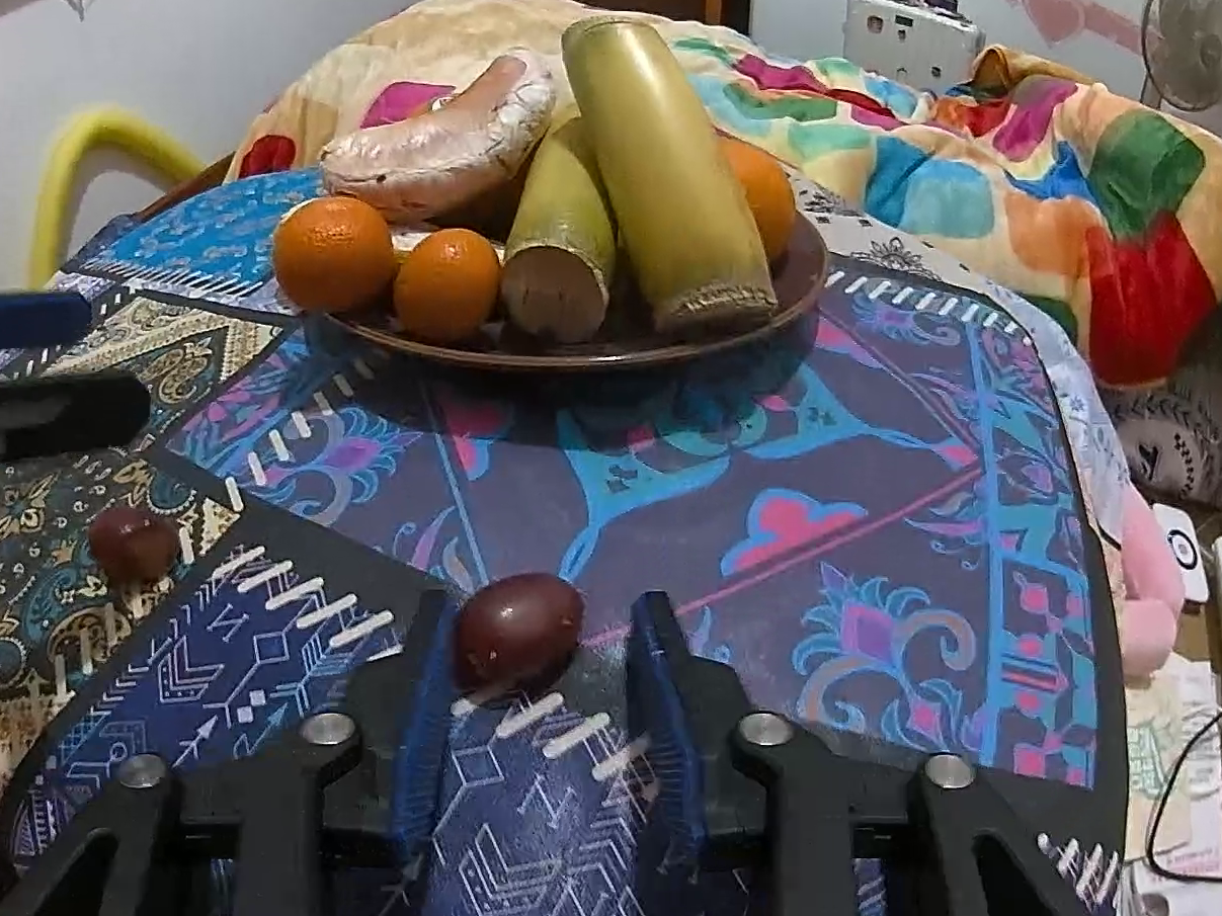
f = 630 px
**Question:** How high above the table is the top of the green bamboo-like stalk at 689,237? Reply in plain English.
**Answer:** It reaches 9.1 cm.

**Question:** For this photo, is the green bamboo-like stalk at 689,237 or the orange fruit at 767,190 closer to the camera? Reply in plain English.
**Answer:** The green bamboo-like stalk is closer to the camera.

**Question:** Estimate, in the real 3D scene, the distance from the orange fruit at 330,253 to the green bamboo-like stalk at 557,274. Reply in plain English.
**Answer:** It's about 6.4 cm.

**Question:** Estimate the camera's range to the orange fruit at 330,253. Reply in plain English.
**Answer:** It's about 16.2 cm away.

